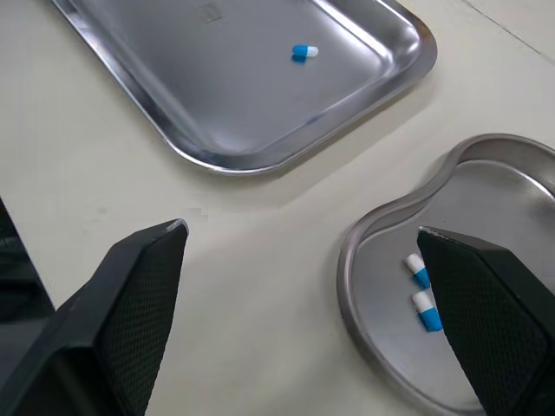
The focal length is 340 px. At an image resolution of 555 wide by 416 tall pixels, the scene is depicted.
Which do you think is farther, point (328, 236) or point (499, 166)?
point (499, 166)

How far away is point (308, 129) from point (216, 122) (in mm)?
61

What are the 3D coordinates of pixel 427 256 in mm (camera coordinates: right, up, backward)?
(44, -14, -99)

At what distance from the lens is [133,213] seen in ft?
0.60

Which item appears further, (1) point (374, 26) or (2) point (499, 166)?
(1) point (374, 26)

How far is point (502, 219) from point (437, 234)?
0.14 m

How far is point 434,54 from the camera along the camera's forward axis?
0.764 feet

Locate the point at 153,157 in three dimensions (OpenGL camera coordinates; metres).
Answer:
(-0.075, 0.031, -0.200)

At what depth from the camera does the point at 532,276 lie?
6.8 centimetres

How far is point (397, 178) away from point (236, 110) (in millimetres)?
112

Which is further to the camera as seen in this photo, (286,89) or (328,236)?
(286,89)

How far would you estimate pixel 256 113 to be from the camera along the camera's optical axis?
0.22 m

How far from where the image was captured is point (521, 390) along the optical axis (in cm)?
6.1

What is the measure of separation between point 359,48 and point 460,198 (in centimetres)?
14.1

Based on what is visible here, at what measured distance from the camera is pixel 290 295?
0.558 feet

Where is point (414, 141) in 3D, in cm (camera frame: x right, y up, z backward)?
(9.2, 4.6, -22.7)

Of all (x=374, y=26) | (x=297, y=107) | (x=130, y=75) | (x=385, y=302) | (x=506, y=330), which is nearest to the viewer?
(x=506, y=330)

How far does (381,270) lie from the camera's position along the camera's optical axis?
0.585ft

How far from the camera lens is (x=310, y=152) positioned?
0.21 meters

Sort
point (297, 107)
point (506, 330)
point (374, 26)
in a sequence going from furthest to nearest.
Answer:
point (374, 26) > point (297, 107) > point (506, 330)

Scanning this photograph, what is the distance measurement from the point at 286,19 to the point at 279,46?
34 millimetres

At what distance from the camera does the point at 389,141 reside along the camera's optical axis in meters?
0.22
